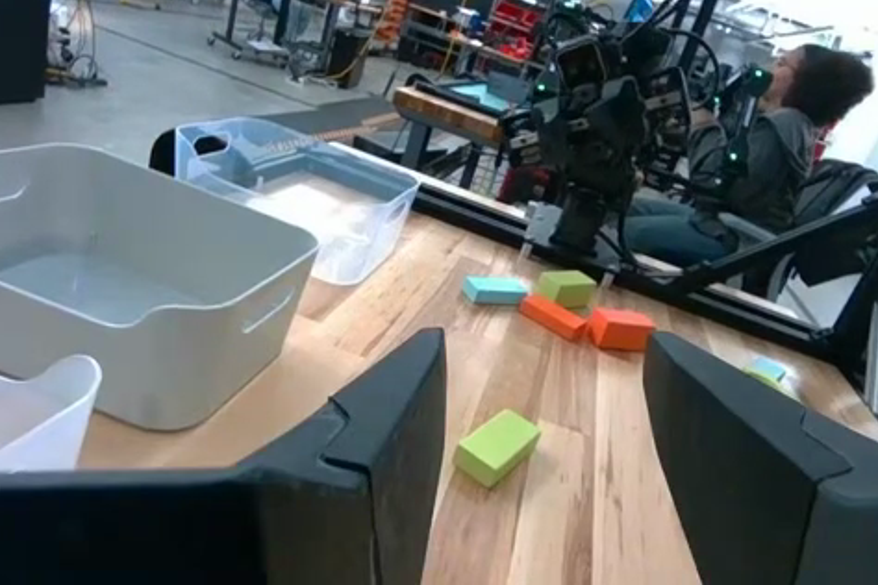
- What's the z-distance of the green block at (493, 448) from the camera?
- 35.5 centimetres.
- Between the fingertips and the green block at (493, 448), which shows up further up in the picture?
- The fingertips.
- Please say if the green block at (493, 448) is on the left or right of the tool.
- Left.
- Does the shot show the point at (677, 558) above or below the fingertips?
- Below.
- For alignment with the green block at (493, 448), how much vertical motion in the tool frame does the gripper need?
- Down 17.2 centimetres.
